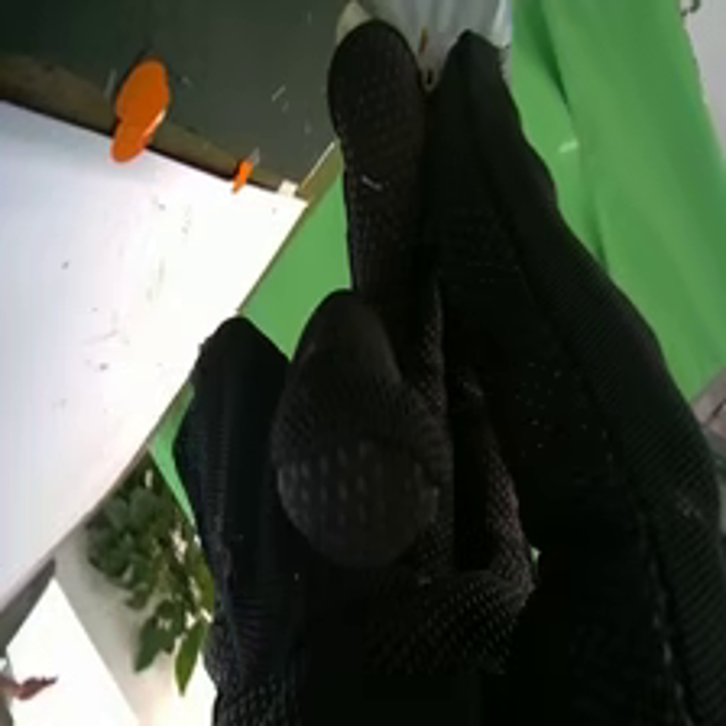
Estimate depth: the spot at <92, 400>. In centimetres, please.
Close to 19.7 cm.
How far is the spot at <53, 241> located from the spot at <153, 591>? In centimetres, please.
That's roughly 299.9 cm.
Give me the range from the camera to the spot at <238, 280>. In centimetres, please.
I'd estimate 31.7 cm.
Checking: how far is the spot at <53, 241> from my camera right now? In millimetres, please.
Looks like 98 mm.
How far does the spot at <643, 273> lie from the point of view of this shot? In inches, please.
That's 47.6 in.
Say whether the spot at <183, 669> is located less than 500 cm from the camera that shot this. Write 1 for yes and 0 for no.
1
